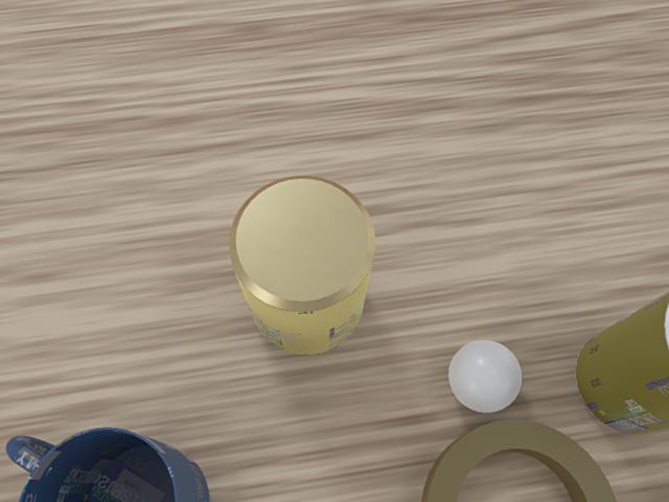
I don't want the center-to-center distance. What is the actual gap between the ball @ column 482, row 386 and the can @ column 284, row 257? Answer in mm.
62
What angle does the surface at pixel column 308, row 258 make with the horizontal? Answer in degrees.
0
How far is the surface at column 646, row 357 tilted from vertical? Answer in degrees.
0
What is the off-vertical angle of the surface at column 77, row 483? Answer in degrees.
1
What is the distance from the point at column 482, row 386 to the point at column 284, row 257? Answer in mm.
140
